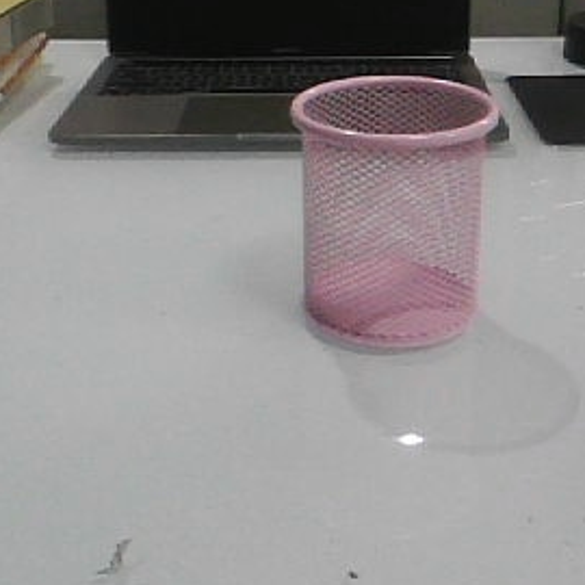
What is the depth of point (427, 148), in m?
0.42
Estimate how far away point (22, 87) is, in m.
0.83
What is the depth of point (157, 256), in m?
0.56
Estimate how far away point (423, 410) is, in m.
0.43
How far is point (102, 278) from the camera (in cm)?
53.6
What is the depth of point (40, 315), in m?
0.50
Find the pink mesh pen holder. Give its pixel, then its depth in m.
(393, 165), 0.427 m
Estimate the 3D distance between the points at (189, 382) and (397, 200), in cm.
11.5
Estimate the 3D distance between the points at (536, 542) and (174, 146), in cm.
41.6
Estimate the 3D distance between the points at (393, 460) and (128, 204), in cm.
28.8
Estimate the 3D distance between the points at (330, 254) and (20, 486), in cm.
15.7
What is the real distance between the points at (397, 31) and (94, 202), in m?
0.35
